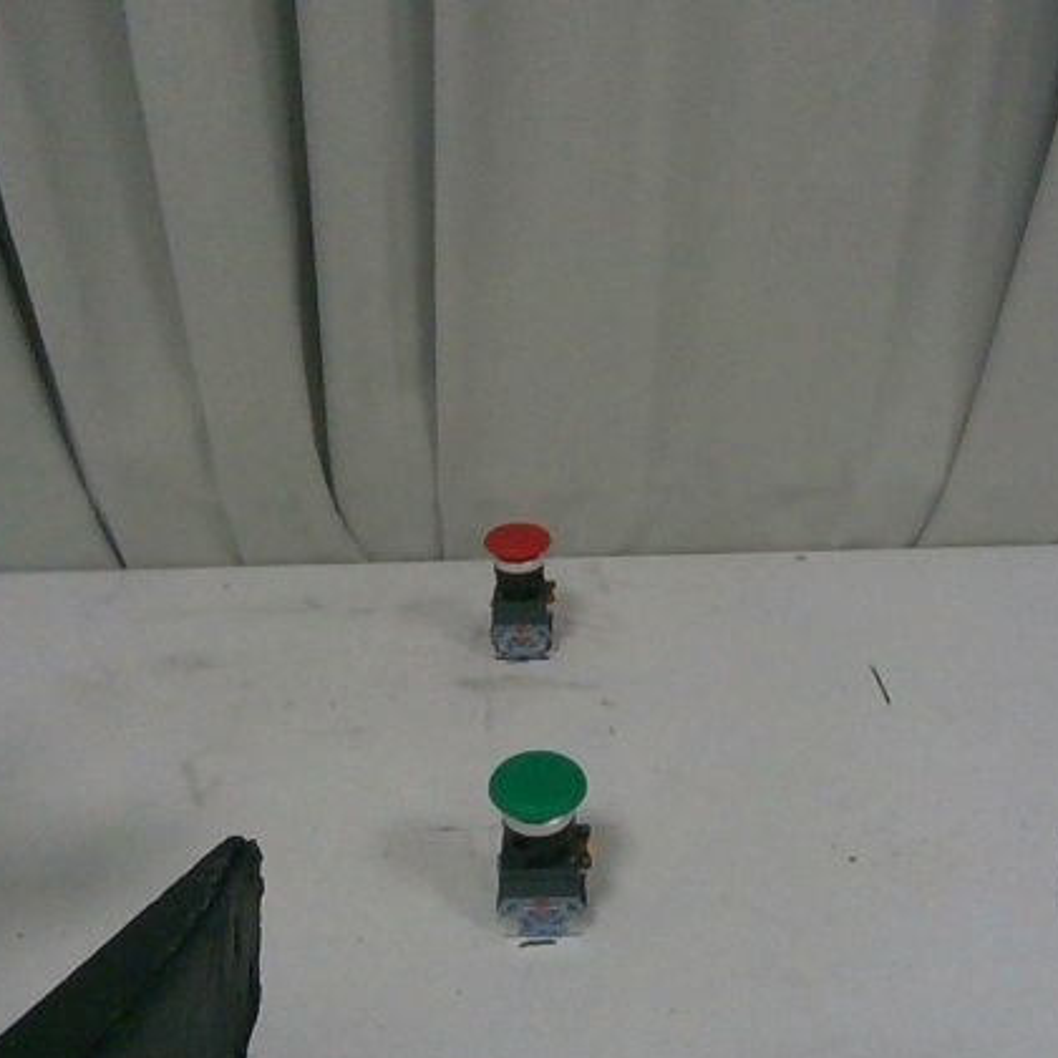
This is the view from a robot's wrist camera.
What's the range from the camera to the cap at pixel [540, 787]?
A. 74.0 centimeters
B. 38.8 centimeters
B
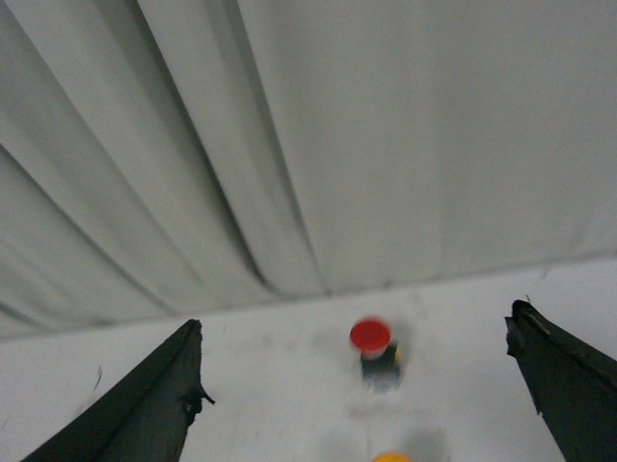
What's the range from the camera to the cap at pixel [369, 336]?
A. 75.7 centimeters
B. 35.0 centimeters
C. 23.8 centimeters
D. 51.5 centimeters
B
